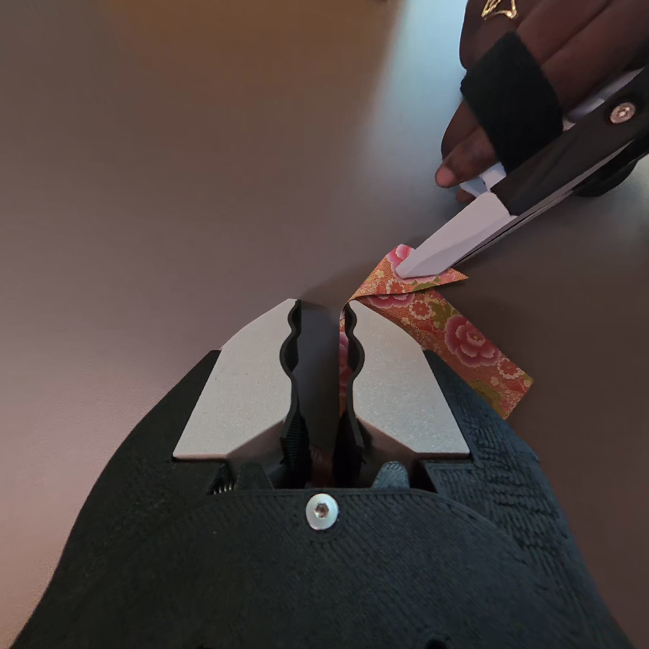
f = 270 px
The distance between the camera and pixel (411, 461) comes out to 6.2cm.
The distance between the camera and the brown table @ (175, 175) comes out to 15.8cm.
The distance between the camera and the floral orange-and-pink paper @ (456, 344) comes out to 15.1cm.
